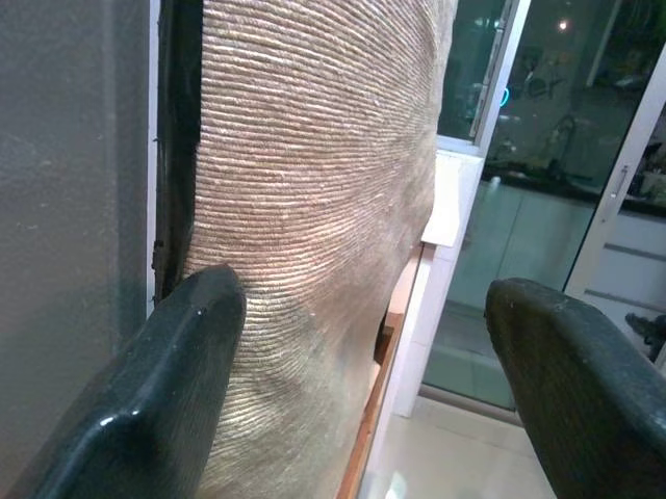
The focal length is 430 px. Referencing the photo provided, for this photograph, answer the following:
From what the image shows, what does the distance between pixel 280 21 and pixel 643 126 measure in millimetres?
1246

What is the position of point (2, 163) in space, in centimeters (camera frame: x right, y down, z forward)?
(-7.9, -2.0, 10.0)

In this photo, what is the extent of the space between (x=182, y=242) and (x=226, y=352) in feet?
0.104

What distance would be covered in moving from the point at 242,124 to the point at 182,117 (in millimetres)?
13

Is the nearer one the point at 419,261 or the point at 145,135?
the point at 145,135

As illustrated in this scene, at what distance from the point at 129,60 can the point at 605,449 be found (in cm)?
11.5

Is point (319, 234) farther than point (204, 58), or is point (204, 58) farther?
point (319, 234)

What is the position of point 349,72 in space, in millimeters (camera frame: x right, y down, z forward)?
(3, -46, 110)

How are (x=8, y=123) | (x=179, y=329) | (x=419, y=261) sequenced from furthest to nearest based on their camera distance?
1. (x=419, y=261)
2. (x=8, y=123)
3. (x=179, y=329)

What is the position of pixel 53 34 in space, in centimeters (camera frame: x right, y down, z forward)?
(-6.0, -4.6, 9.0)

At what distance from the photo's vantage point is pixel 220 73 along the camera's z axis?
89 mm

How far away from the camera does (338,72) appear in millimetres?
107

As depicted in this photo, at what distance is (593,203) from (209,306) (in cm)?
124.5

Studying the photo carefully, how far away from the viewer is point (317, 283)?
0.438 feet

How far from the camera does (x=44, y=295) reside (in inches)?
4.50

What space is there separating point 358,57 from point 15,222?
98 millimetres

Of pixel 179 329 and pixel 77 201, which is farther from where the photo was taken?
pixel 77 201

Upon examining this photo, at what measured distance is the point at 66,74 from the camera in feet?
0.306

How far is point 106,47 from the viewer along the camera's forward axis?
9.2cm

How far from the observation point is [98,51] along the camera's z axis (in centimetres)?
9.2

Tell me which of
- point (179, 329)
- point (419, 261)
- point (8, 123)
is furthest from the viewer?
point (419, 261)

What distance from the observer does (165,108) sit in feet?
0.305

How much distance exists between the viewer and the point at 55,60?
0.301ft
